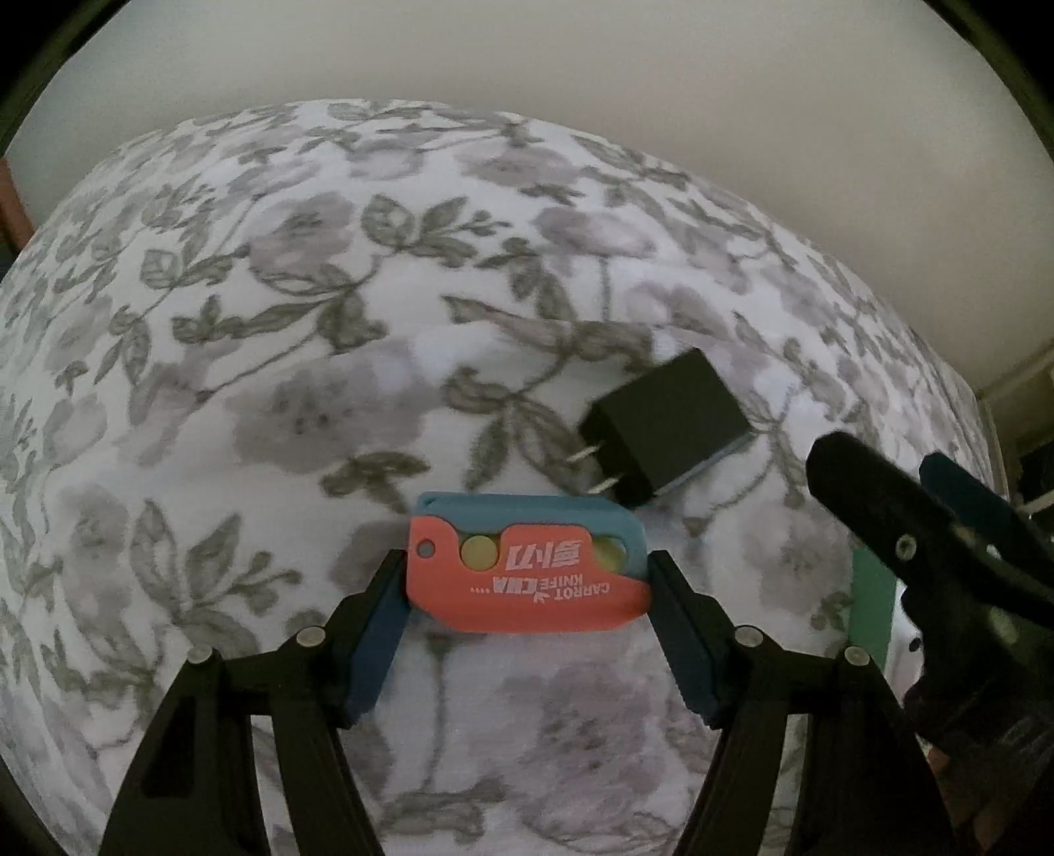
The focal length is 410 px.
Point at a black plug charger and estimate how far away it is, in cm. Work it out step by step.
Location: (666, 428)
Endpoints: (630, 381), (688, 477)
Size in pixels = √((688 - 630)² + (477 - 381)²) = 112 px
Real size ≈ 3.8 cm
Distance from the camera = focal length × real size / size in pixels = 410 × 3.8 / 112 = 13.9 cm
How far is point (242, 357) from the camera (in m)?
0.14
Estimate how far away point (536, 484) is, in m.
0.14
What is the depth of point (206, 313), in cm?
14.1
